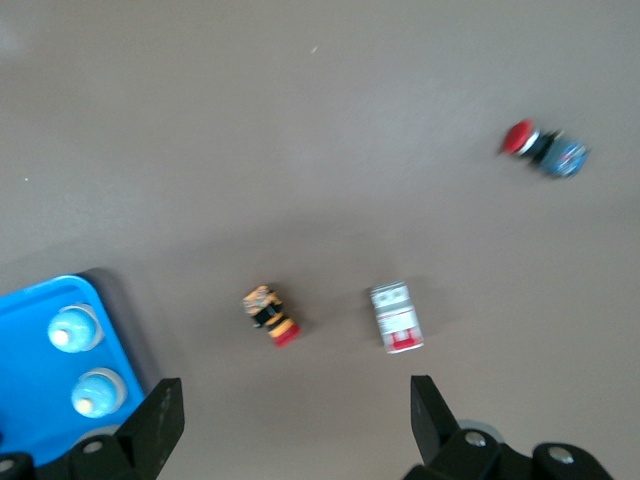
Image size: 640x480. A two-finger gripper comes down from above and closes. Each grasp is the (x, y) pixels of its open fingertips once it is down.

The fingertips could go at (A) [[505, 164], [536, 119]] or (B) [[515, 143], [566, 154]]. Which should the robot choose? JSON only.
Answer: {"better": "A", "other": "too_narrow"}

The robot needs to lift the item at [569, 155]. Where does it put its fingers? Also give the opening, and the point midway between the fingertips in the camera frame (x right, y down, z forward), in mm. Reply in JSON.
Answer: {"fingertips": [[527, 172], [554, 124]], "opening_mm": 58, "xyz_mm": [247, -104, 434]}

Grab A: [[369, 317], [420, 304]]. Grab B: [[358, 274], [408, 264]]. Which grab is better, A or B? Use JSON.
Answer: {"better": "A", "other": "misses"}

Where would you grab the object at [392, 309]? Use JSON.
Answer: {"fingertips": [[371, 320], [420, 307]]}

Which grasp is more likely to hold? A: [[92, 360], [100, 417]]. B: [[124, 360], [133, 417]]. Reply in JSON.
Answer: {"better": "A", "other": "misses"}

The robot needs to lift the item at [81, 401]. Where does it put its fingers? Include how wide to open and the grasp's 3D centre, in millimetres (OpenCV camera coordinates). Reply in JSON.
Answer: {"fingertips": [[81, 367], [124, 412]], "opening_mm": 86, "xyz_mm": [-304, 206, 531]}

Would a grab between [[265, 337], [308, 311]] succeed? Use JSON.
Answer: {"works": true}

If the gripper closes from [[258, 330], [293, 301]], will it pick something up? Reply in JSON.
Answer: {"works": true}

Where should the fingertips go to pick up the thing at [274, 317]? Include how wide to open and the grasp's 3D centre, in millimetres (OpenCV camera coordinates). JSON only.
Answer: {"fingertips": [[244, 293], [305, 327]], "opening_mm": 89, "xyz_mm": [-60, 88, 494]}

